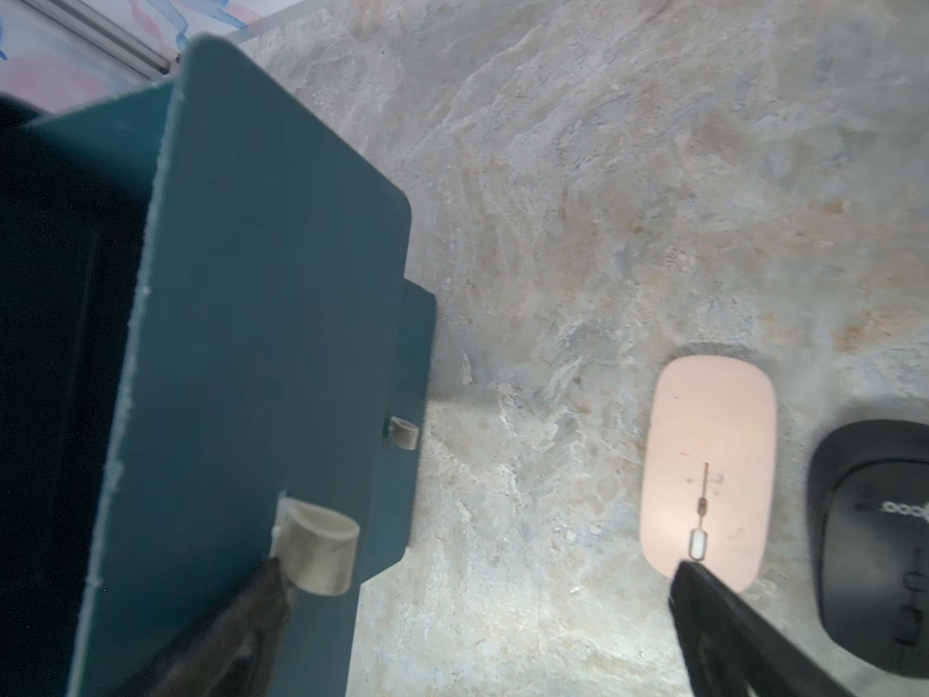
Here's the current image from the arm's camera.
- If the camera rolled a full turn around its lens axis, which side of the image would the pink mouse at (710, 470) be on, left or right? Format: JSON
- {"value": "right"}
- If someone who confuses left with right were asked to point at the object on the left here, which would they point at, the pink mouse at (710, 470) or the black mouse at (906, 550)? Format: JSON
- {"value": "the black mouse"}
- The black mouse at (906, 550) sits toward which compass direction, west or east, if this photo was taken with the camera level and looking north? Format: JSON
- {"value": "east"}
